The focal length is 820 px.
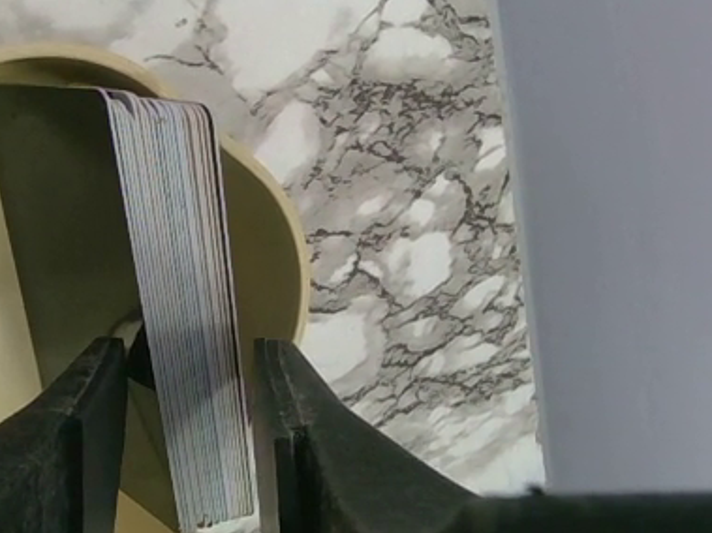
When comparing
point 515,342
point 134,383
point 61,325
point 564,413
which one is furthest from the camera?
point 564,413

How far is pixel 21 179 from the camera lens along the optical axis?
0.160m

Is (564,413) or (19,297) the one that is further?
(564,413)

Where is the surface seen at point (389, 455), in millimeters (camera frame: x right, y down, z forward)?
(3, 20, 90)

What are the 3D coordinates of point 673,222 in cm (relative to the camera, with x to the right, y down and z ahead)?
(10.5, -1.5, 29.3)

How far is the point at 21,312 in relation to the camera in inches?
7.10

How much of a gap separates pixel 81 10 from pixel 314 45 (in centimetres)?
6.7

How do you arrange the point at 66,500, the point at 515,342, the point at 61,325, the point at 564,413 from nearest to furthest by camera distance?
1. the point at 66,500
2. the point at 61,325
3. the point at 515,342
4. the point at 564,413

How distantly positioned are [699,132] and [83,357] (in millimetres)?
214

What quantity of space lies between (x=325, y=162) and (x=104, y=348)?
11.6 cm

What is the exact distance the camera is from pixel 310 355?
24.7cm

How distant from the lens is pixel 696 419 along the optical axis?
0.329 m

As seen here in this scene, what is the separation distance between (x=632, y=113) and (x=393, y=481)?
8.98 inches

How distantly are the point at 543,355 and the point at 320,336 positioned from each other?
15.2cm

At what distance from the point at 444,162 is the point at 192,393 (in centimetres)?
14.2

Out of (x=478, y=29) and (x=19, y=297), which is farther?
(x=478, y=29)

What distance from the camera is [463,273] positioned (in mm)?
284

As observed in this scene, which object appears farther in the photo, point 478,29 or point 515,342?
point 515,342

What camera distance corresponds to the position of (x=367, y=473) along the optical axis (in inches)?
3.35

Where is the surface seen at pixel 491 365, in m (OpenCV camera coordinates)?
(0.048, 0.036, 0.307)

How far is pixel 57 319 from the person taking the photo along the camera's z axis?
16.9 centimetres

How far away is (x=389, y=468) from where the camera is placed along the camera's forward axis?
88mm

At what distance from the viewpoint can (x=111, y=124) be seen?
0.130 meters
